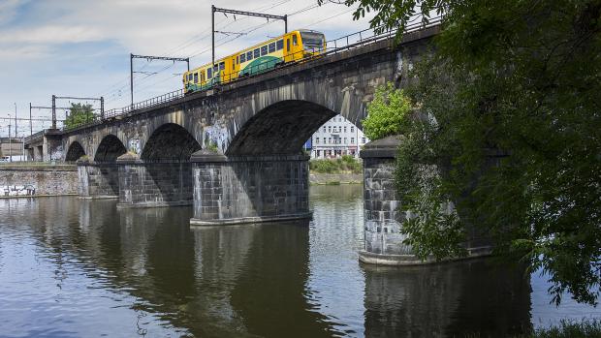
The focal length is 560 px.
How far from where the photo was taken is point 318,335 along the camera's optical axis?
554 inches

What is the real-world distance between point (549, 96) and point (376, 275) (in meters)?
13.4

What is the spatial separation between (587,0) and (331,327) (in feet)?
35.2

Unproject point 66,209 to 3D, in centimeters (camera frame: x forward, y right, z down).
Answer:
(5091, -2137, 372)

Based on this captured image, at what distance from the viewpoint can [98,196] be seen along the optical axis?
209 feet

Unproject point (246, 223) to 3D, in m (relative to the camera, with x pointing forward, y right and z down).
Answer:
(35.78, -3.45, 3.48)

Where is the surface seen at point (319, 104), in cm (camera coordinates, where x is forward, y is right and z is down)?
(2641, 89, -308)

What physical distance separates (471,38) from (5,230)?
119 feet

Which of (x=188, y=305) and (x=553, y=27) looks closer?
(x=553, y=27)

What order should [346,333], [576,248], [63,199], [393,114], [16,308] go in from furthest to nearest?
[63,199], [393,114], [16,308], [346,333], [576,248]

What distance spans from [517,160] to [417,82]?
40.2 ft

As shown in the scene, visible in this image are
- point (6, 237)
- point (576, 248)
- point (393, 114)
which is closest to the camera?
point (576, 248)

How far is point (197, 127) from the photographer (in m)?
38.4

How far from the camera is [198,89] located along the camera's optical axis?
44.4 meters

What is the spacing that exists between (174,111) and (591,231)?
121ft

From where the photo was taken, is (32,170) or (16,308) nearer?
(16,308)

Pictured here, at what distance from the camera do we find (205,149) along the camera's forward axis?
120ft

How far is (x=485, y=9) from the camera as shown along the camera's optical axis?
22.4ft

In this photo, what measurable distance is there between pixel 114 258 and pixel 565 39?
889 inches

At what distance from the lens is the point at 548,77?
7.69 meters

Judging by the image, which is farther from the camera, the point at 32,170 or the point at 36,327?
the point at 32,170

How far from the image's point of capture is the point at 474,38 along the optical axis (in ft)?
22.7

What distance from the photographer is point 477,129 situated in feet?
26.9
